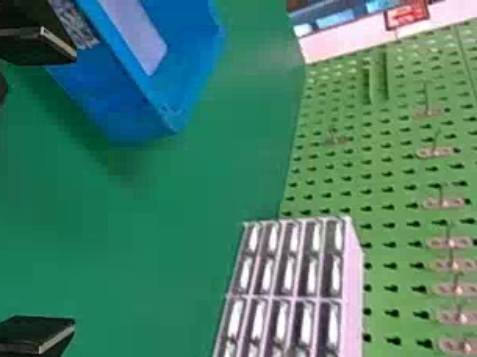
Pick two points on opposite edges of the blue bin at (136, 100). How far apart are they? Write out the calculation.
True size ≈ 20.3 cm
Edges: (49, 71), (211, 71)
Apparent size = 211 - 49 = 162 px
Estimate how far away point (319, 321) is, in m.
0.533
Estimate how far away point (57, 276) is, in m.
0.351
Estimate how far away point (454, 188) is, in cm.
73.5
